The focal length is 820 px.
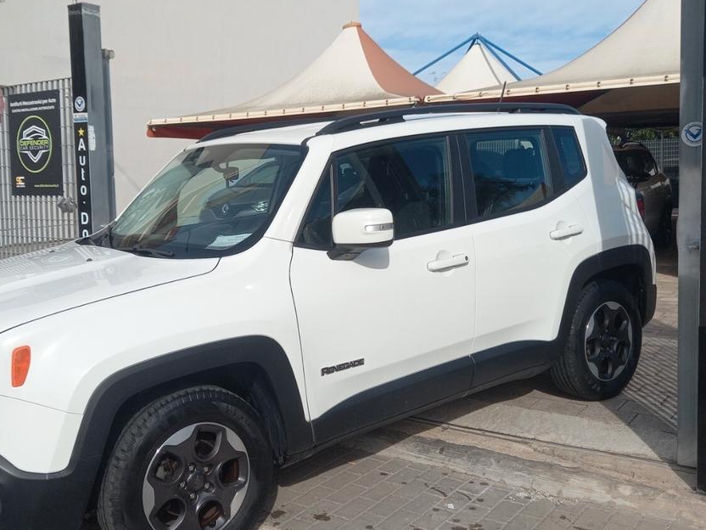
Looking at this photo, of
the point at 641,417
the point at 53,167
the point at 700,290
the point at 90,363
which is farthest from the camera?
the point at 53,167

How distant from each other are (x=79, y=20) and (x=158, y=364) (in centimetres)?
401

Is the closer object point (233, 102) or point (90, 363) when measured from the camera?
point (90, 363)

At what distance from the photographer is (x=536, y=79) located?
11.0 meters

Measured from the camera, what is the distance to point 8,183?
288 inches

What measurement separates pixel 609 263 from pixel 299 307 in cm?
236

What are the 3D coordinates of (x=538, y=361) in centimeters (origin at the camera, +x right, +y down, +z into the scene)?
(107, 55, 483)

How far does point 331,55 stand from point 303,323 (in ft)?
35.2

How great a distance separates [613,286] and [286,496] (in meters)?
2.45

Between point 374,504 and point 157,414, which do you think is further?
point 374,504

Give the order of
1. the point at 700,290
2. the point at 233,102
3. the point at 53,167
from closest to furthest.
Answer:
the point at 700,290, the point at 53,167, the point at 233,102

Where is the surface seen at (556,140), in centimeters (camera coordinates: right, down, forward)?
(124, -77, 509)

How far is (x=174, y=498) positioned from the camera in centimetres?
338

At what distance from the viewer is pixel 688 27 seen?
12.8ft

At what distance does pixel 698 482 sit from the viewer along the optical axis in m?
3.96

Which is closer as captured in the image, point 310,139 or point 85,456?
point 85,456

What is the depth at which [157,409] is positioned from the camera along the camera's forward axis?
3268mm

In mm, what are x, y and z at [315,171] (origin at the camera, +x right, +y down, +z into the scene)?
(-182, -444, 3897)

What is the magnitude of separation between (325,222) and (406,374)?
876mm

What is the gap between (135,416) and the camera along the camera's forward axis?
10.6 feet

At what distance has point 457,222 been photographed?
4.38 metres

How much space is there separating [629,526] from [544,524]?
38 cm

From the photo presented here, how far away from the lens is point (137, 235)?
4.25 meters
